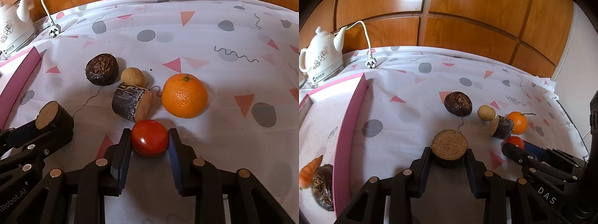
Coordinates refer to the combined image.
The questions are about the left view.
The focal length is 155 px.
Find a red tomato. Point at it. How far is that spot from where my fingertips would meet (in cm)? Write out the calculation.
Where the fingertips would meet: pixel (150, 134), depth ~ 12.9 cm
Red tomato: pixel (149, 137), depth ~ 10.4 cm
Ahead = object depth - fingertip depth = 10.4 - 12.9 = -2.5 cm
Right of the fingertips ~ 0.0 cm
Down from the fingertips ~ -0.4 cm
Distance = sqrt(ahead**2 + right**2 + down**2) = sqrt((-2.5)**2 + 0.0**2 + (-0.4)**2) = 2.5 cm
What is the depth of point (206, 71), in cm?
17.1
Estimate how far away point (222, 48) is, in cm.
19.5
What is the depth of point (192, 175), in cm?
7.0
